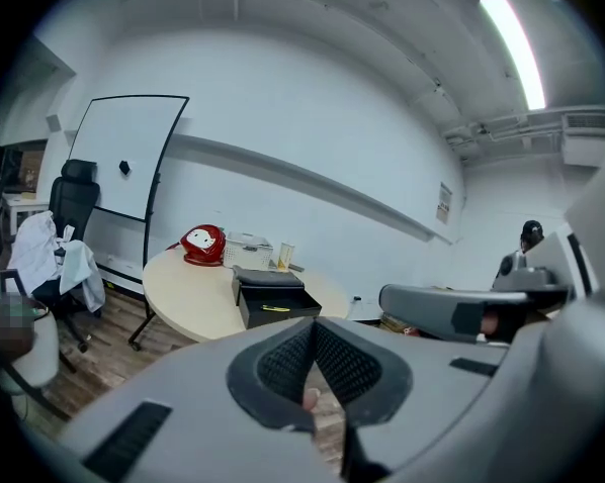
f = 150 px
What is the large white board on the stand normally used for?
Writing and drawing with markers
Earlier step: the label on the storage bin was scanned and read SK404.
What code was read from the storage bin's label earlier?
The storage bin's label read SK404.
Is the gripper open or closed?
Partly open
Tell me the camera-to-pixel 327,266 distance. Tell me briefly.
About 1.465m.
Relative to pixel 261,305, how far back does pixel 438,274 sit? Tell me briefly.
1.612m.
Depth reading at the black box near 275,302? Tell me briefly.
0.511m from the camera.
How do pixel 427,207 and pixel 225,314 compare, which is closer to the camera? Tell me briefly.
Pixel 225,314 is nearer.
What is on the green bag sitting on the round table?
The bag on the table is red, not green, and it has a white face-like patch on it.
